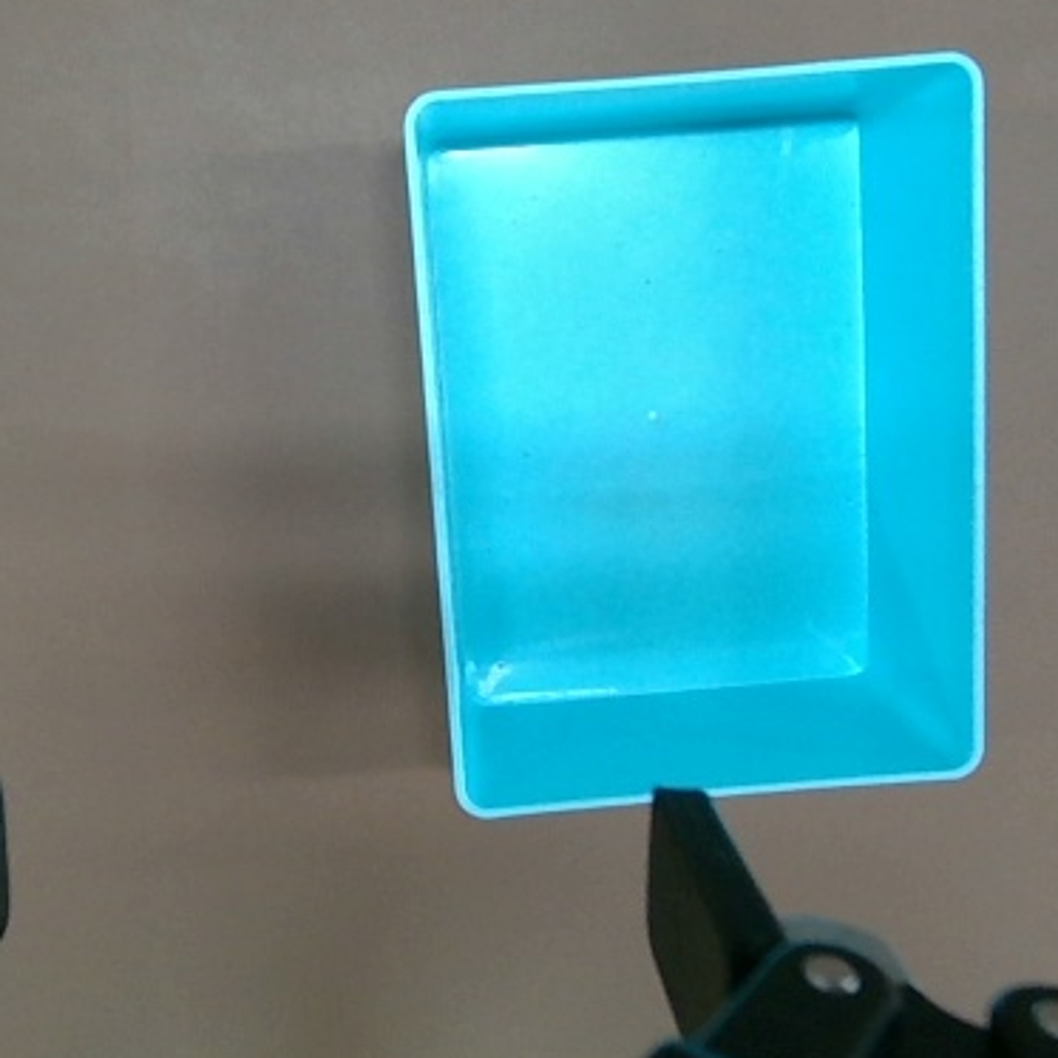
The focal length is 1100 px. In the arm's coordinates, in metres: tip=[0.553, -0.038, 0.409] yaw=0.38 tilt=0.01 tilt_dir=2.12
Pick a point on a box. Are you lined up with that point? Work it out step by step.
Box: pixel (931, 384)
Spot straight below the gripper: (382, 443)
Gap right in the picture ≈ 0.253 m
Gap up in the picture ≈ 0.034 m
Picture right, in the arm's axes = (cos(yaw), sin(yaw)) = (cos(0.38), sin(0.38)) = (0.929, 0.371)
Picture up, in the arm's axes = (-sin(yaw), cos(yaw)) = (-0.371, 0.929)
Move = gap right × picture right + gap up × picture up = 0.253 × (0.929, 0.371) + 0.034 × (-0.371, 0.929) = (0.222, 0.125) m
Goal = tip + move = (0.553, -0.038) + (0.222, 0.125) = (0.775, 0.087) m
Length of the move = √(0.222² + 0.125²) = 0.255 m
Lined up (within 0.02 m)? 0.255 ≥ 0.02, so no
